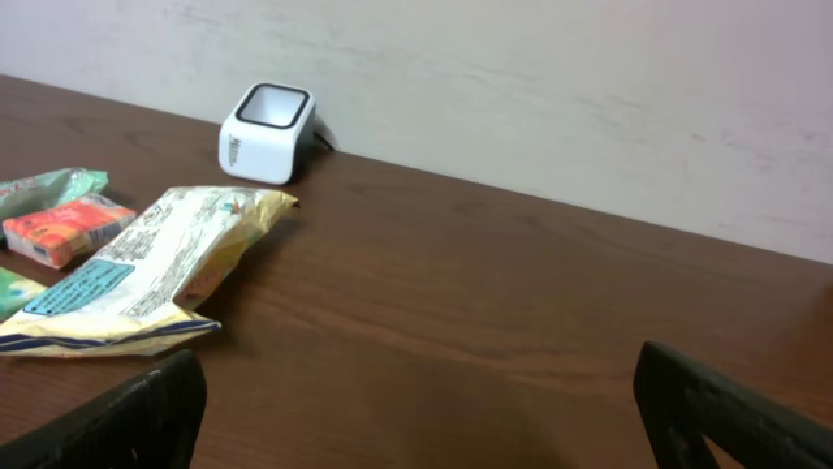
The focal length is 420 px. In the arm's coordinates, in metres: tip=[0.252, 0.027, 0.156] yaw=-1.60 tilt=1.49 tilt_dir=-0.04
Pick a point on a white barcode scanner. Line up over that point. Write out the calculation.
White barcode scanner: pixel (267, 130)
Going straight down, the gripper lands: below the image
Offset right in the image ≈ -0.158 m
Offset up in the image ≈ 0.412 m
Image right, in the arm's axes = (cos(yaw), sin(yaw)) = (cos(-1.60), sin(-1.60)) = (-0.029, -1.000)
Image up, in the arm's axes = (-sin(yaw), cos(yaw)) = (1.000, -0.029)
Move = offset right × image right + offset up × image up = -0.158 × (-0.029, -1.000) + 0.412 × (1.000, -0.029) = (0.417, 0.146) m
New position = tip + move = (0.252, 0.027) + (0.417, 0.146) = (0.669, 0.173) m
Length of the move = √(0.417² + 0.146²) = 0.442 m
Already lined up (within 0.02 m)? 0.442 ≥ 0.02, so no
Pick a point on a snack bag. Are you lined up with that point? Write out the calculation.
Snack bag: pixel (56, 233)
Going straight down, the gripper lands: below the image
Offset right in the image ≈ -0.254 m
Offset up in the image ≈ 0.206 m
Image right, in the arm's axes = (cos(yaw), sin(yaw)) = (cos(-1.60), sin(-1.60)) = (-0.029, -1.000)
Image up, in the arm's axes = (-sin(yaw), cos(yaw)) = (1.000, -0.029)
Move = offset right × image right + offset up × image up = -0.254 × (-0.029, -1.000) + 0.206 × (1.000, -0.029) = (0.213, 0.248) m
New position = tip + move = (0.252, 0.027) + (0.213, 0.248) = (0.465, 0.275) m
Length of the move = √(0.213² + 0.248²) = 0.327 m
Lined up (within 0.02 m)? 0.327 ≥ 0.02, so no
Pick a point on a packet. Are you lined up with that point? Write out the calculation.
Packet: pixel (108, 313)
Going straight down, the gripper lands: below the image
Offset right in the image ≈ -0.163 m
Offset up in the image ≈ 0.123 m
Image right, in the arm's axes = (cos(yaw), sin(yaw)) = (cos(-1.60), sin(-1.60)) = (-0.029, -1.000)
Image up, in the arm's axes = (-sin(yaw), cos(yaw)) = (1.000, -0.029)
Move = offset right × image right + offset up × image up = -0.163 × (-0.029, -1.000) + 0.123 × (1.000, -0.029) = (0.128, 0.159) m
New position = tip + move = (0.252, 0.027) + (0.128, 0.159) = (0.380, 0.186) m
Length of the move = √(0.128² + 0.159²) = 0.204 m
Lined up (within 0.02 m)? 0.204 ≥ 0.02, so no
